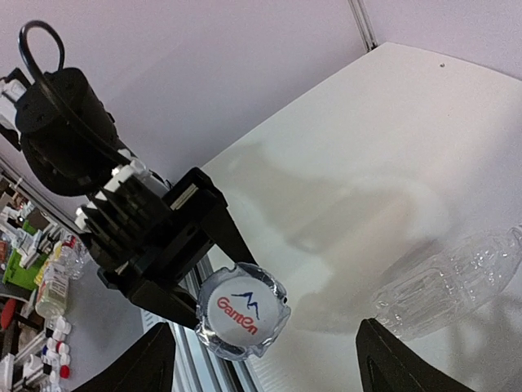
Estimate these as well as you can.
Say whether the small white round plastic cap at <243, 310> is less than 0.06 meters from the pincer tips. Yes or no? yes
